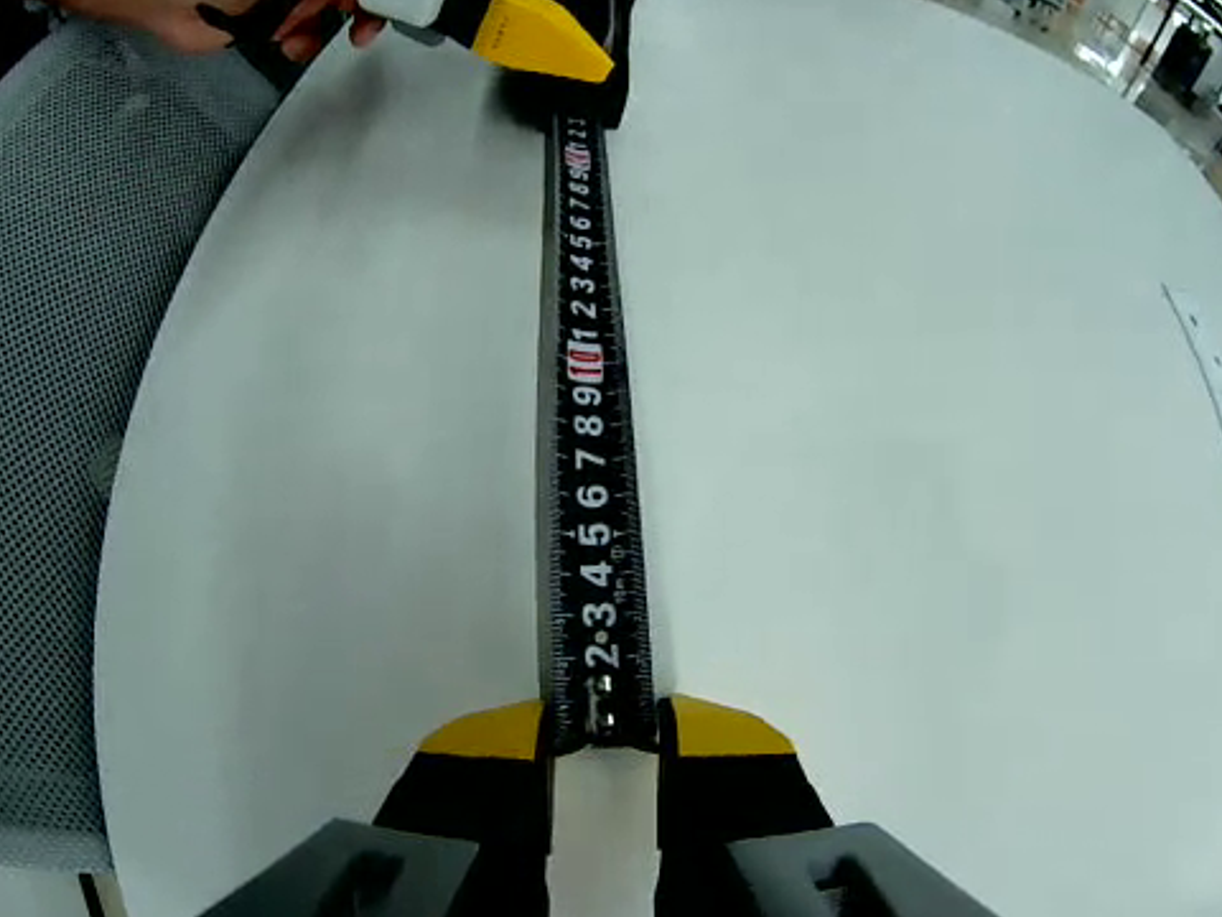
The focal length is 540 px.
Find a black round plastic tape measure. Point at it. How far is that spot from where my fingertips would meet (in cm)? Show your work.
Where the fingertips would meet: pixel (621, 679), depth ≈ 12.5 cm
Black round plastic tape measure: pixel (596, 627), depth ≈ 11.2 cm
Forward = object depth - fingertip depth = 11.2 - 12.5 = -1.3 cm
Right of the fingertips ≈ -0.6 cm
Down from the fingertips ≈ -2.0 cm
Total distance = √(forward² + right² + down²) = √((-1.3)² + (-0.6)² + (-2.0)²) = 2.5 cm
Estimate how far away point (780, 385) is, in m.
0.16
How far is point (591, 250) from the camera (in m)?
0.16
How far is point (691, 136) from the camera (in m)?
0.20
